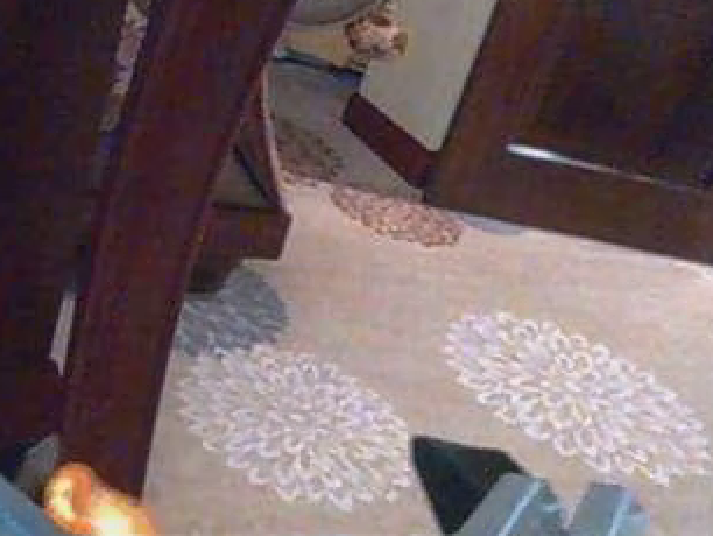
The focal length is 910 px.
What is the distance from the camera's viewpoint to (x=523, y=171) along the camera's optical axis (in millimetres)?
2001

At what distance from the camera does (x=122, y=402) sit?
586 millimetres

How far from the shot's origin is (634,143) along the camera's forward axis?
2039mm

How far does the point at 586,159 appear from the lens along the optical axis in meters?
2.03

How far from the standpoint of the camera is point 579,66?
1932 mm

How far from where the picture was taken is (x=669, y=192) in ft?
6.86

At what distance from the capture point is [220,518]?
0.95m

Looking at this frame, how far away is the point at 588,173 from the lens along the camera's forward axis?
6.660 ft

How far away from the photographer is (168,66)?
47.6 centimetres

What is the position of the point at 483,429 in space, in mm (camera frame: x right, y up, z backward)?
(166, -219, -1288)

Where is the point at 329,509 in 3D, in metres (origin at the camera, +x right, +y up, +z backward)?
(-0.032, -0.263, -1.009)

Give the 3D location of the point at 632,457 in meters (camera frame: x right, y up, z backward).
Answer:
(0.366, -0.257, -1.325)
